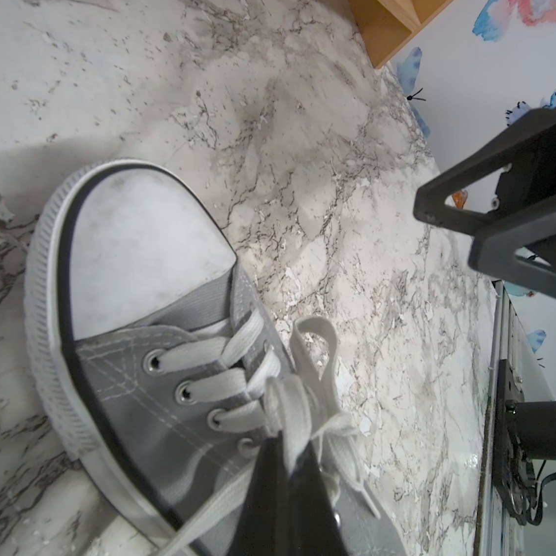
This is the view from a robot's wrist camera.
1. In the wrist view, how should the gripper be shifted to sit in line with the sneaker @ (161, 360)? A rough figure will do.
left: 4 cm; up: 1 cm
2. Give me the depth of the sneaker @ (161, 360). A rough figure will do.
11 cm
